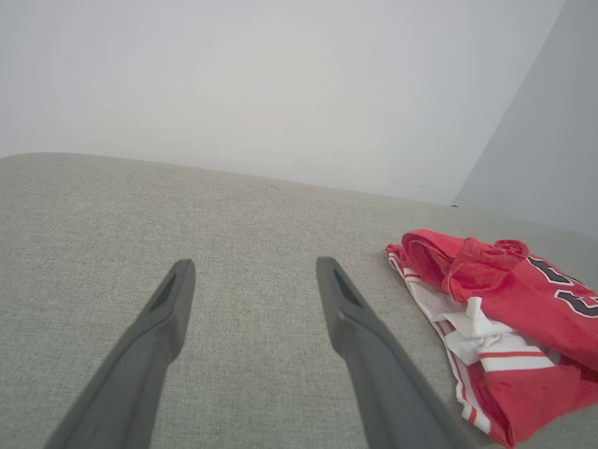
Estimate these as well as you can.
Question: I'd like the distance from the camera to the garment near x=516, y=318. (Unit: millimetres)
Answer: 256mm

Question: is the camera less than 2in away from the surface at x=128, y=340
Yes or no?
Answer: no

